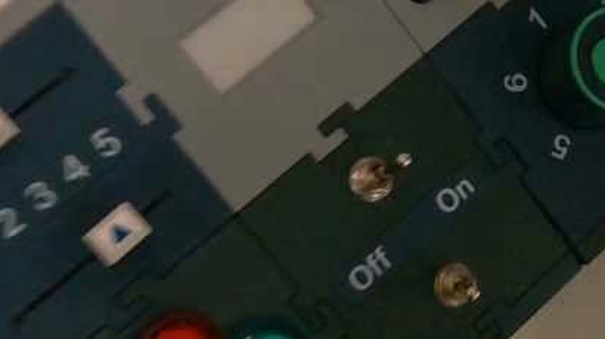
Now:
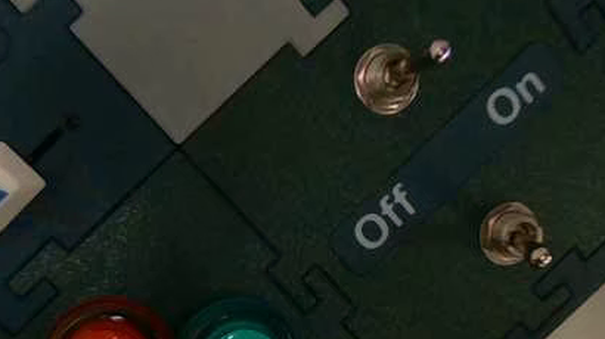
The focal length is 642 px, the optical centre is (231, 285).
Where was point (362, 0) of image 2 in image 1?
[356, 129]
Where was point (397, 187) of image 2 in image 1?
[379, 249]
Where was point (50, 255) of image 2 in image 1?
[147, 280]
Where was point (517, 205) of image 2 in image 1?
[459, 265]
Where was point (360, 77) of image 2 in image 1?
[354, 176]
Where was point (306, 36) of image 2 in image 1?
[320, 149]
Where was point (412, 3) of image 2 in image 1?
[387, 133]
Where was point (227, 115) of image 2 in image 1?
[268, 195]
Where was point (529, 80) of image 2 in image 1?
[464, 184]
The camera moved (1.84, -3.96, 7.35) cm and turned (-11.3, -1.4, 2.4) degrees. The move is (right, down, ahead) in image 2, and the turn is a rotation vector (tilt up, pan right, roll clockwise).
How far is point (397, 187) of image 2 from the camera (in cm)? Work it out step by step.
Same point in image 1: (379, 249)
Lens distortion: small
Without the rotation = (379, 249) rotated by (11.3, 1.4, -2.4) degrees = (396, 111)
Parallax in y = 111 − 187 = -76 px
Pixels from centre = 111 − 285 = -174 px
Depth = (focal length × move down − pixels from centre × move ahead) ÷ parallax = (642 × (-3.96) − (-174) × 7.35) ÷ (-76) = (-2542.32 − (-1278.9)) ÷ (-76) = -1263.42 ÷ (-76) = 16.6 cm
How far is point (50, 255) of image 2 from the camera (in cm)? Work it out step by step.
Same point in image 1: (147, 280)
Lens distortion: small
Without the rotation = (147, 280) rotated by (11.3, 1.4, -2.4) degrees = (159, 155)
Parallax in x = 159 − 50 = 109 px
Pixels from centre = 159 − 231 = -72 px
Depth = (focal length × move right − pixels from centre × move ahead) ÷ parallax = (642 × 1.84 − (-72) × 7.35) ÷ 109 = (1181.28 − (-529.2)) ÷ 109 = 1710.48 ÷ 109 = 15.7 cm
